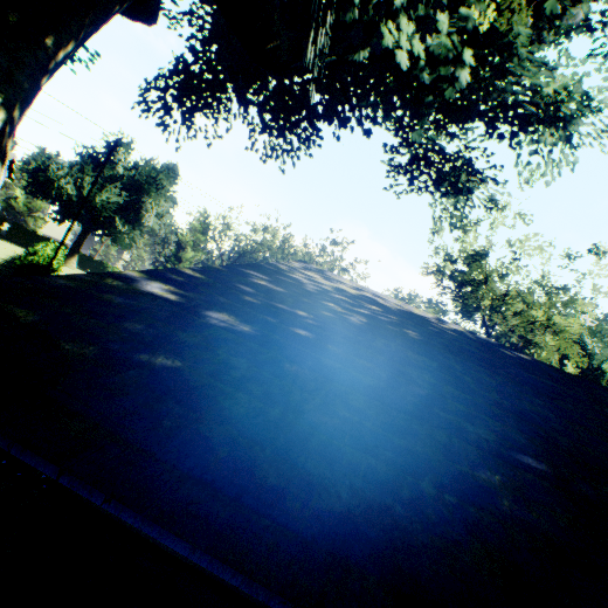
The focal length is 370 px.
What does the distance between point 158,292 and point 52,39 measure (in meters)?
9.04

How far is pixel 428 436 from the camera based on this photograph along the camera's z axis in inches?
94.4

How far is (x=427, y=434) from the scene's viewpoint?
2426 millimetres

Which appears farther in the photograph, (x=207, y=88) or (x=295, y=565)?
(x=207, y=88)

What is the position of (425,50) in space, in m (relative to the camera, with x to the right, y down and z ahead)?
(5.09, -10.51, 15.65)

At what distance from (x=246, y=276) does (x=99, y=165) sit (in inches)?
961

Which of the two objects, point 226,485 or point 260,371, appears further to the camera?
point 260,371

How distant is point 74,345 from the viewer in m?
2.05

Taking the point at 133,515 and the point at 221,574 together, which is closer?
the point at 221,574

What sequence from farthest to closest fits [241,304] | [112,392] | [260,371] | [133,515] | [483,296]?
1. [483,296]
2. [241,304]
3. [260,371]
4. [112,392]
5. [133,515]

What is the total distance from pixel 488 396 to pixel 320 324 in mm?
1877

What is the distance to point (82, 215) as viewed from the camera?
66.5 m

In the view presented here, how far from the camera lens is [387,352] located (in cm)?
390

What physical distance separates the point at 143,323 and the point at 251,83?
26.1 meters

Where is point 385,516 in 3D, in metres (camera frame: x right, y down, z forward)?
(0.36, 0.92, 1.57)

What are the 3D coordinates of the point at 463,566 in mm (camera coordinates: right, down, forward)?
(649, 1065, 1432)

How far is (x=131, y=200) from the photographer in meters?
68.0

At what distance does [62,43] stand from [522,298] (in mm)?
23985

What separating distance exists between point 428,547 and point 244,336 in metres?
1.94

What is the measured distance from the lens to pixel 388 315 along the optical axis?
588 cm

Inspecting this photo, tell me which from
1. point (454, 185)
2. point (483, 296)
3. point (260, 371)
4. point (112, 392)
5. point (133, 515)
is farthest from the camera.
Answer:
point (483, 296)

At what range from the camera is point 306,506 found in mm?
1478

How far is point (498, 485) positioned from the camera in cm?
210
